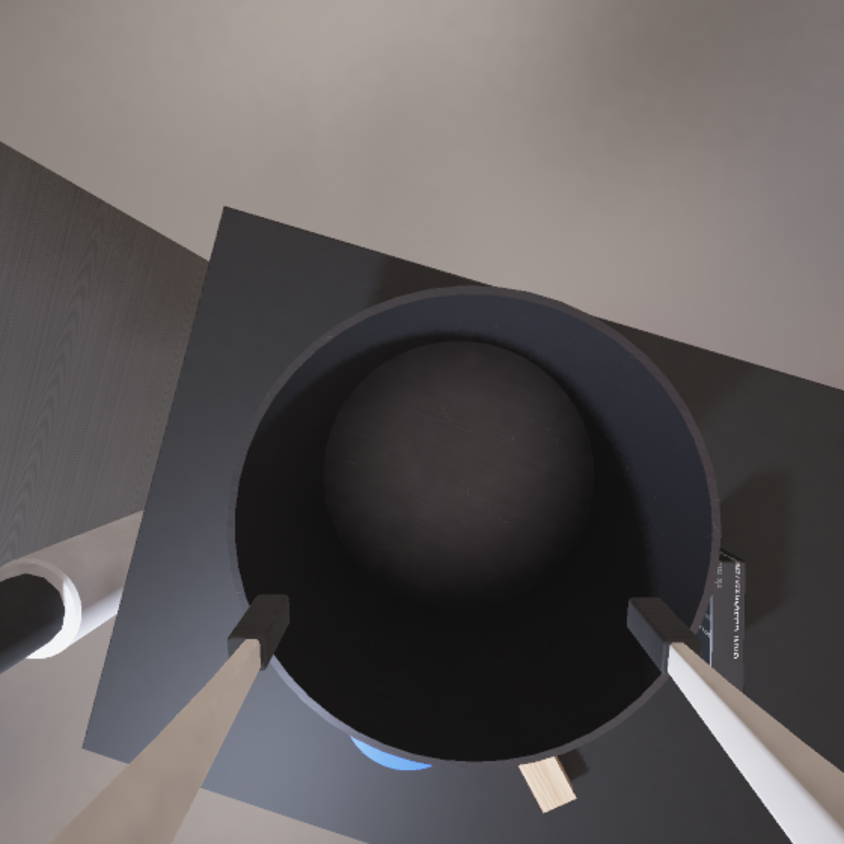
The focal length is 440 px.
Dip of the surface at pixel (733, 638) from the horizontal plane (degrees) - 0 degrees
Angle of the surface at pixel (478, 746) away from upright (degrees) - 0 degrees
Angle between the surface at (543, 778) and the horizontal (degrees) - 0 degrees
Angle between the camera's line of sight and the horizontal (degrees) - 86 degrees
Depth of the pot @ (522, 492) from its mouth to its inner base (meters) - 0.153 m
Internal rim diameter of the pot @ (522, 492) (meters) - 0.234 m
